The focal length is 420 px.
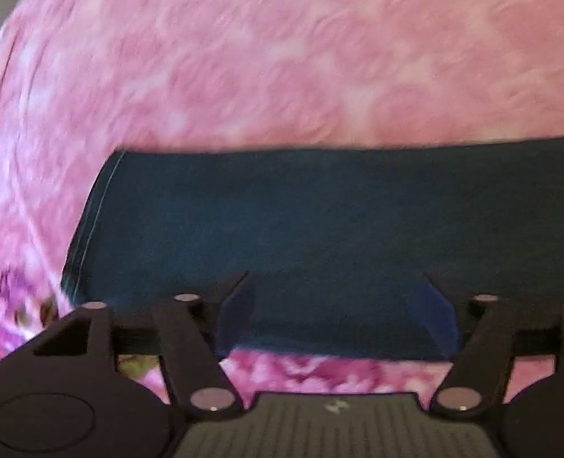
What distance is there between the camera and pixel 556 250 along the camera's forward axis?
1.115ft

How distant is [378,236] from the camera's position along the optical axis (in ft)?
1.23

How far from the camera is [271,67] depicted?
0.48m

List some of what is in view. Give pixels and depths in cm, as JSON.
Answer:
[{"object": "pink floral bedspread", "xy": [319, 45], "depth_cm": 49.0}]

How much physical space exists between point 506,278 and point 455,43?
1.040ft

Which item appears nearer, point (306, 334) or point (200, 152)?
point (306, 334)

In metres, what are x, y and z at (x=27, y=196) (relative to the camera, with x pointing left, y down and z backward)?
(0.306, -0.030, -0.437)

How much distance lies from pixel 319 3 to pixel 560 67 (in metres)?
0.35

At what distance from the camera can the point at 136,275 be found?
14.93 inches

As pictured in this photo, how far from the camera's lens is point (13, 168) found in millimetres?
455

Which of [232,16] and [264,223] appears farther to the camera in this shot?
[232,16]

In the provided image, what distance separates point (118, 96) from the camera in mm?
487

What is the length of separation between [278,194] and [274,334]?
5.28 inches

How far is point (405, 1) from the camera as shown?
1.669 ft

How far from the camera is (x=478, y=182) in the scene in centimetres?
38.1

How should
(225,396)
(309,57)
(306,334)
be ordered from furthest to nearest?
(309,57) → (306,334) → (225,396)

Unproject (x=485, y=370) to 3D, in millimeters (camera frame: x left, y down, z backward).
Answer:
(-36, 27, -68)

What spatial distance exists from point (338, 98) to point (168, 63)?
0.23 m
